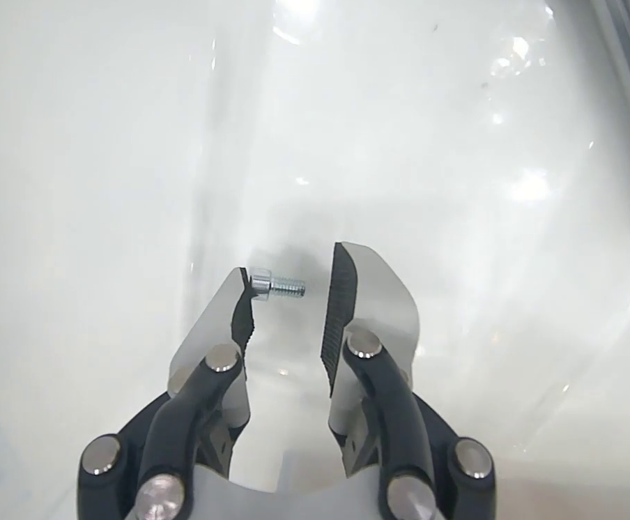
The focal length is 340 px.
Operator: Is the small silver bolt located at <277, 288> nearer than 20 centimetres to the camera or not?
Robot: Yes
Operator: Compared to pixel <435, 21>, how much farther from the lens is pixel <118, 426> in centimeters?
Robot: 8.7 centimetres
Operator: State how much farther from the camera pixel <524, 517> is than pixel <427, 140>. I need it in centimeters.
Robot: 3.1 centimetres
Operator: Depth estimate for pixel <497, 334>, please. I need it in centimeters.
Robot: 13.7 centimetres
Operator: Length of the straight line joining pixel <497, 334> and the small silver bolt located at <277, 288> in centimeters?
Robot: 9.1 centimetres
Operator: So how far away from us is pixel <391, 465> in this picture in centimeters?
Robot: 6.2 centimetres
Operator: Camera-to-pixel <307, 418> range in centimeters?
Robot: 16.7 centimetres
